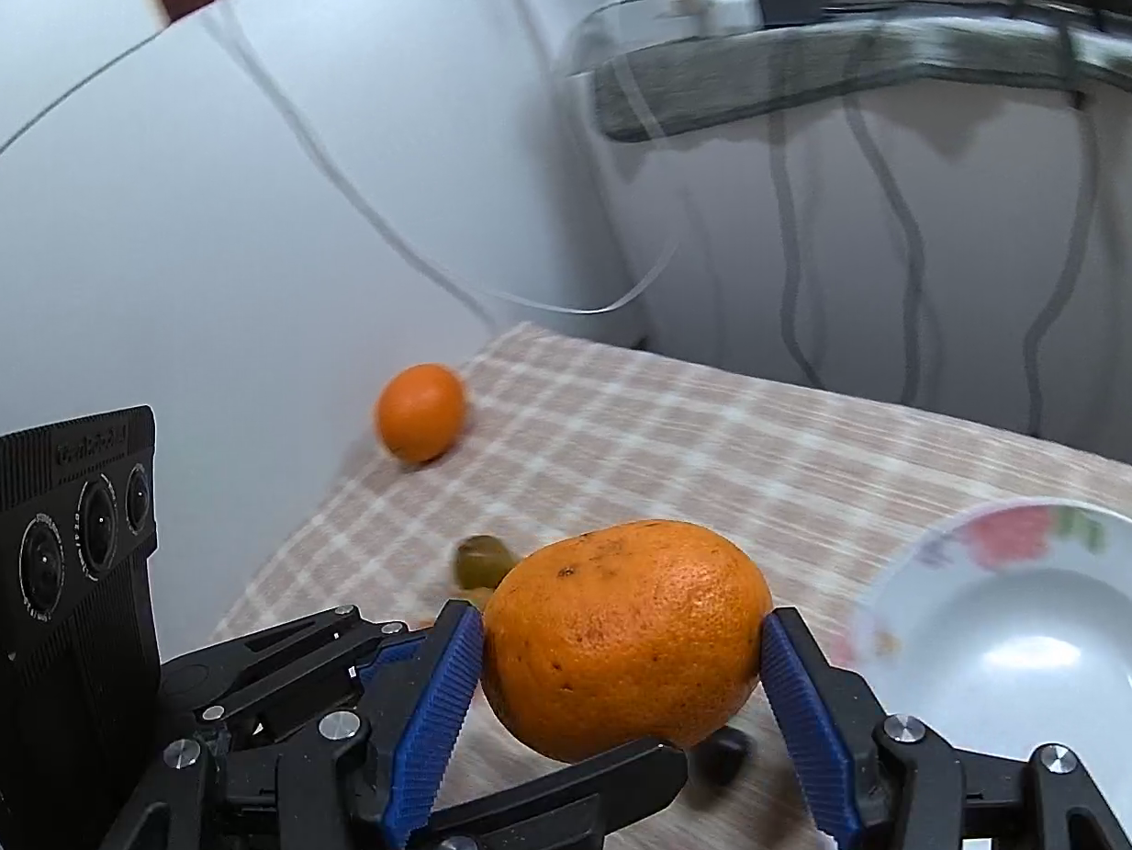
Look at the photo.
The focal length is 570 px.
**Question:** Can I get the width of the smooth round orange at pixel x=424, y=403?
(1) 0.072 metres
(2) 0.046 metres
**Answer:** (1)

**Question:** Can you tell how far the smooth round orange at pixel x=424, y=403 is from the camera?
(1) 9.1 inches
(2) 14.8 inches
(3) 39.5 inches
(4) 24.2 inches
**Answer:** (2)

